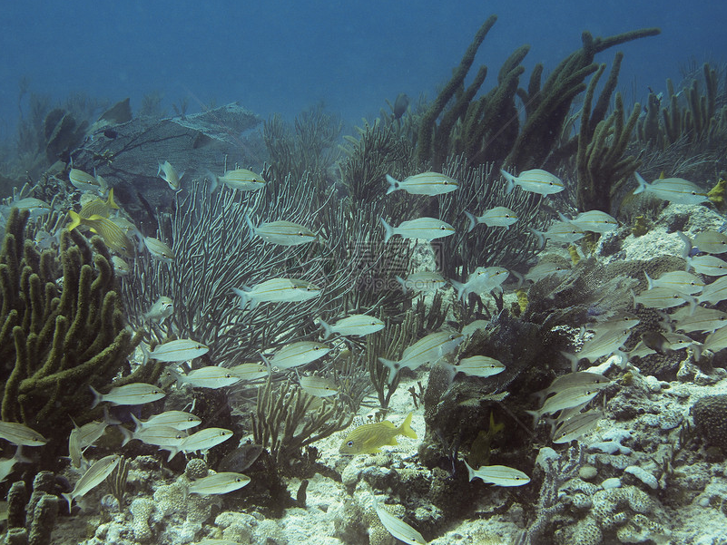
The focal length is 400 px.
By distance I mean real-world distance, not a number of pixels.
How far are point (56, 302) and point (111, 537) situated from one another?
58.2 inches

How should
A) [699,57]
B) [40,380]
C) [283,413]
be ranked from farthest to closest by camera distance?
[699,57]
[283,413]
[40,380]

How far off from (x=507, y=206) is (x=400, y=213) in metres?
1.69

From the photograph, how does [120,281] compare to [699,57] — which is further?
[699,57]

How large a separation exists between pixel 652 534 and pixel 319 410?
2.30m

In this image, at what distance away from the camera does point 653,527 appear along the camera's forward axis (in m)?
2.08

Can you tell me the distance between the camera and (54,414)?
7.88ft

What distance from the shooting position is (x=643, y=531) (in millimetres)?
2059

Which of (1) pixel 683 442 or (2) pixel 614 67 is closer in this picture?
(1) pixel 683 442

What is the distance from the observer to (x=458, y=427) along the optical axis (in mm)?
2586

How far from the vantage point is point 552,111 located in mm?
7459

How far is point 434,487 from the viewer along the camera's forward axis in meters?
2.56

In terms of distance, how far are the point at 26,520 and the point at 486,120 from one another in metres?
8.30

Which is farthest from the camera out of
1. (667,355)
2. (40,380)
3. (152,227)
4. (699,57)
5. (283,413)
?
(699,57)

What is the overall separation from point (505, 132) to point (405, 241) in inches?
161

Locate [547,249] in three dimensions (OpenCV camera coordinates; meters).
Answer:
(3.23, -0.40, 6.92)

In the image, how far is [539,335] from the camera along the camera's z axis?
2785mm

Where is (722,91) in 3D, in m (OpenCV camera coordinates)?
(13.82, -7.00, 15.14)

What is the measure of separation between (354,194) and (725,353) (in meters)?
5.60

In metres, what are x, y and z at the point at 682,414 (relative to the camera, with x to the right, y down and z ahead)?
(2.24, 1.00, 2.80)

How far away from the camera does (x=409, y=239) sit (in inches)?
220

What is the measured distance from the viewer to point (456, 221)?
6140 millimetres

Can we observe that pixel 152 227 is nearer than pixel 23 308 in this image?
No
